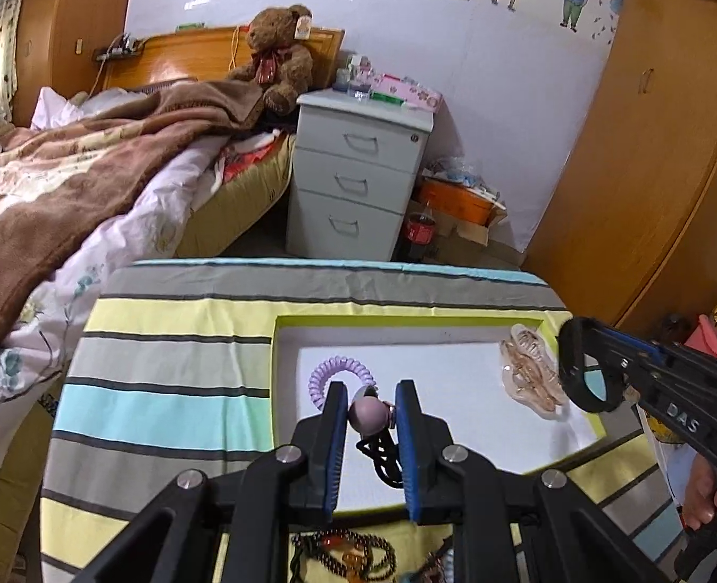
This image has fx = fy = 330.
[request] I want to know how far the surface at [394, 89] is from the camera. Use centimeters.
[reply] 102.9 cm or so.
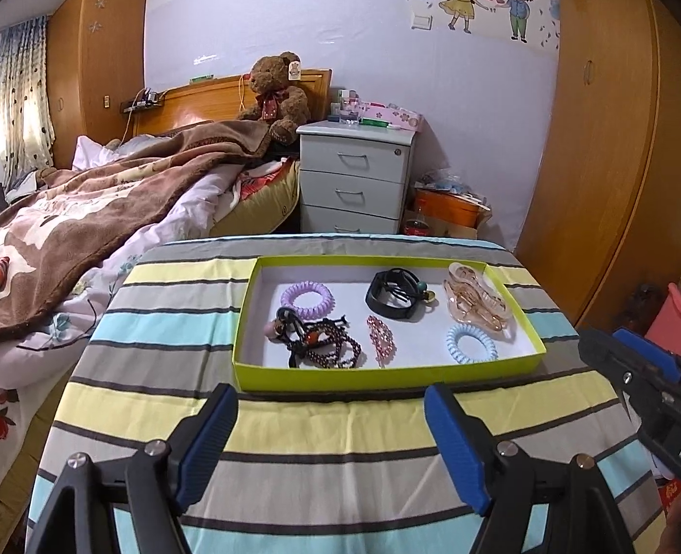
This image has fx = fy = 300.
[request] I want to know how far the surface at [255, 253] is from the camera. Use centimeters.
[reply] 38.5 cm or so.
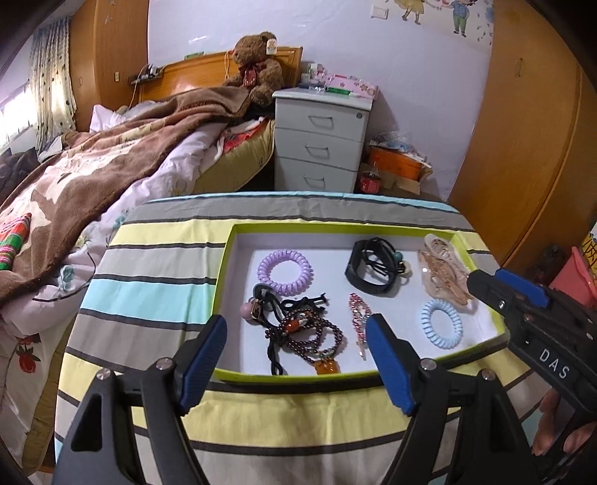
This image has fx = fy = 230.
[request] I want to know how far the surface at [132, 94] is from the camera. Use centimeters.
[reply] 120.0 cm or so.
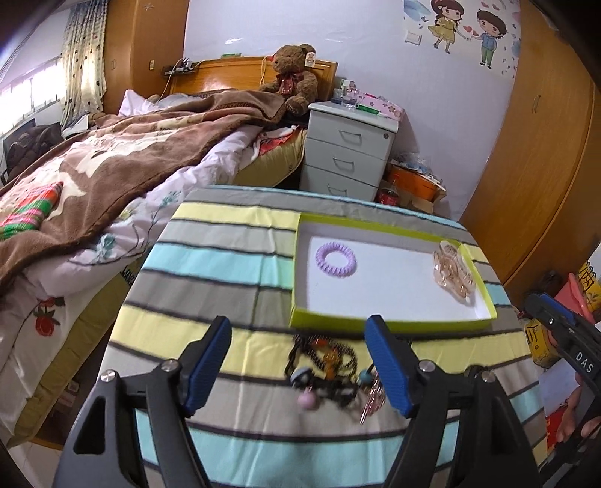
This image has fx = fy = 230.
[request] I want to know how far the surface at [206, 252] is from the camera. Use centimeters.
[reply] 27.5 cm or so.
